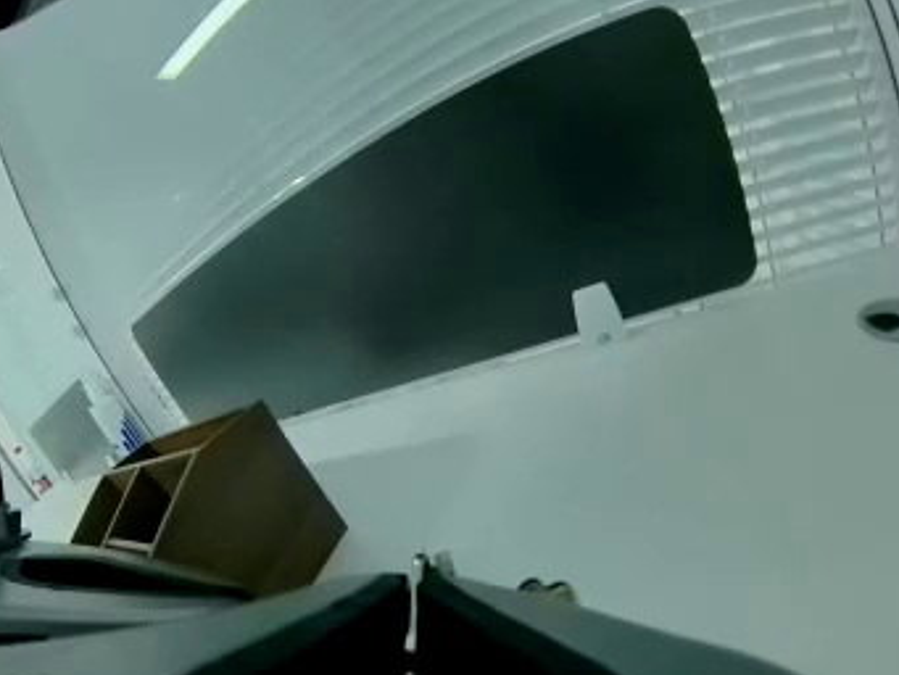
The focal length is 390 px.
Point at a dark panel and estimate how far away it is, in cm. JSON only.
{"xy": [467, 214], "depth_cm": 36.0}
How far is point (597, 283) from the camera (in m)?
0.348
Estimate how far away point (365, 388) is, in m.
0.491
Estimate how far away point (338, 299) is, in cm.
44.4
